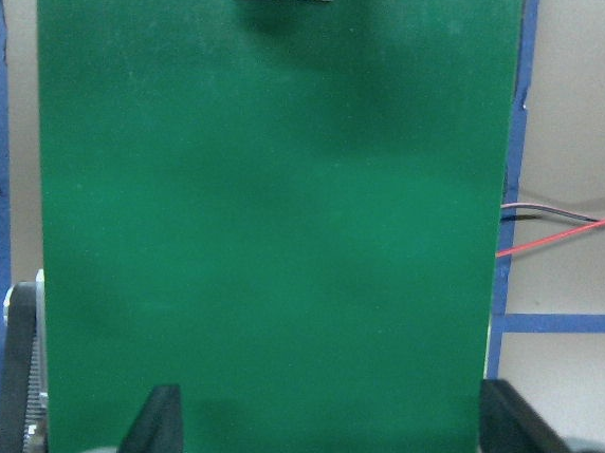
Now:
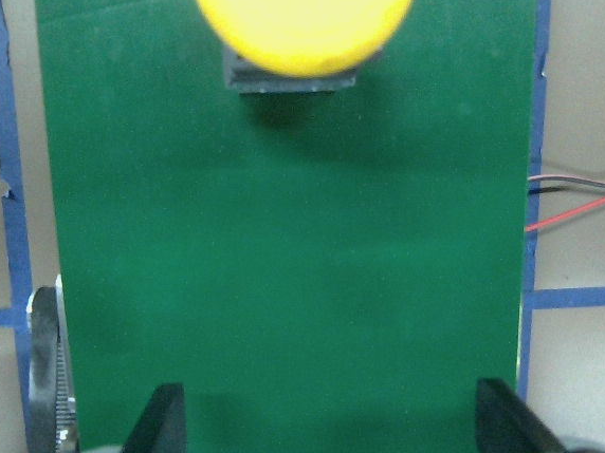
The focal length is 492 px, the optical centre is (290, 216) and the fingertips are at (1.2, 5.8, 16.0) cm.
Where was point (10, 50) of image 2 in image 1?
[7, 46]
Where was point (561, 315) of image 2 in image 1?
[530, 339]
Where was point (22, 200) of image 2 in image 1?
[8, 194]
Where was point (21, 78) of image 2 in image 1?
[16, 75]
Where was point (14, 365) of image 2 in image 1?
out of view
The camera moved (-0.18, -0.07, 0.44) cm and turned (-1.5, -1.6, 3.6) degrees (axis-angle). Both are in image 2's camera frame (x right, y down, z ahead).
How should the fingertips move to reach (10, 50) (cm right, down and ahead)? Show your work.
In image 1: (7, 46)
Lens distortion: small
Without the rotation = (7, 46) rotated by (1.5, 1.6, -3.6) degrees = (12, 52)
Disparity in x = 12 - 10 = 2 px, too small to triangulate
Depth: about 21.3 cm
Right of the camera = (x - centre x) * depth / focal length = (10 - 290) * 21.3 / 492 = -12.1 cm
Down from the camera = (y - centre y) * depth / focal length = (50 - 216) * 21.3 / 492 = -7.2 cm
Offset = (right, down, depth) - fingertips = (-12.1, -7.2, 21.3) - (1.2, 5.8, 16.0) = (-13.3, -13.0, 5.3) cm
Would closing now pinch that exact spot? no
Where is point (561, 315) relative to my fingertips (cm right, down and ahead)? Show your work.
In image 1: (530, 339)
Lens distortion: small
Without the rotation = (530, 339) rotated by (1.5, 1.6, -3.6) degrees = (553, 311)
Disparity in x = 553 - 561 = -8 px, too small to triangulate
Depth: about 24.0 cm
Right of the camera = (x - centre x) * depth / focal length = (561 - 290) * 24.0 / 492 = 13.2 cm
Down from the camera = (y - centre y) * depth / focal length = (315 - 216) * 24.0 / 492 = 4.8 cm
Offset = (right, down, depth) - fingertips = (13.2, 4.8, 24.0) - (1.2, 5.8, 16.0) = (12.0, -1.0, 8.0) cm
Would closing now pinch that exact spot? no
